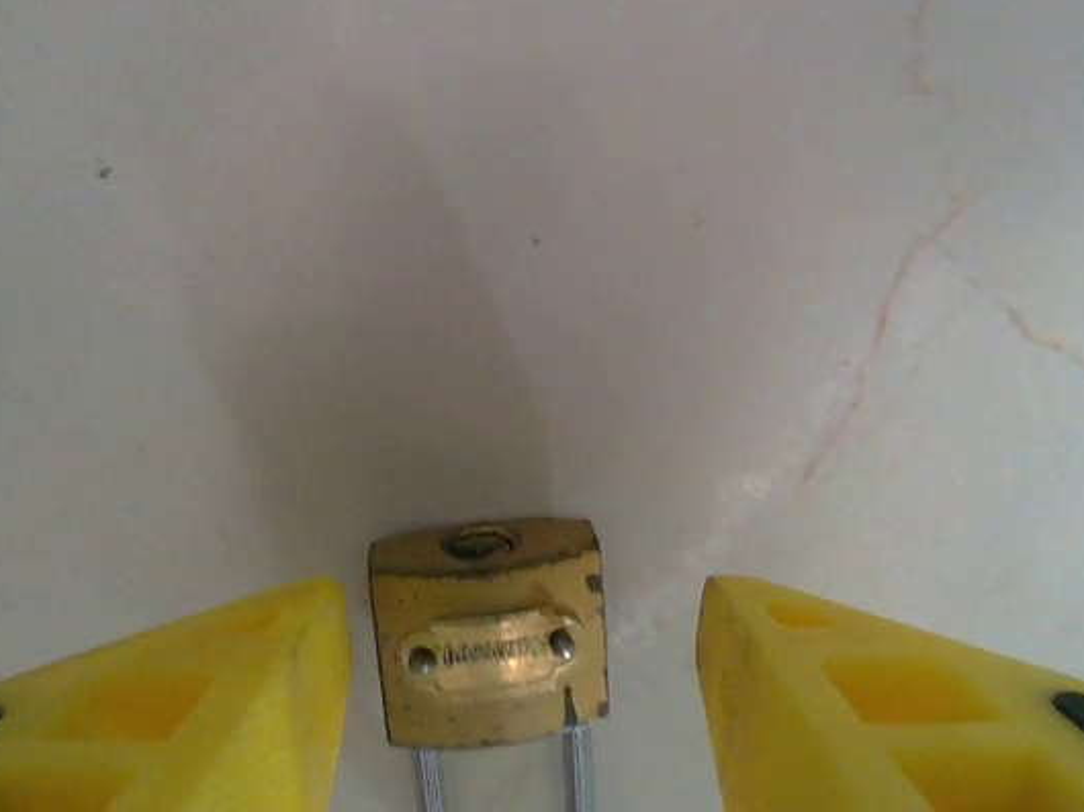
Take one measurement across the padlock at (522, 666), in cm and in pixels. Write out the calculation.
True size ≈ 2.8 cm
Endpoints: (381, 677), (605, 660)
Size in pixels = √((605 - 381)² + (677 - 660)²) = 225 px
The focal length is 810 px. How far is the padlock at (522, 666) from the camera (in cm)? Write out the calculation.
Distance = focal length × true size / size in pixels = 810 × 2.8 / 225 = 10.1 cm
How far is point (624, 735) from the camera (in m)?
0.119
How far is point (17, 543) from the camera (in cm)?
10.6
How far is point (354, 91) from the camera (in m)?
0.098
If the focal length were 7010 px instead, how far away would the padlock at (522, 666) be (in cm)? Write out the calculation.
Distance = focal length × true size / size in pixels = 7010 × 2.8 / 225 = 87.2 cm
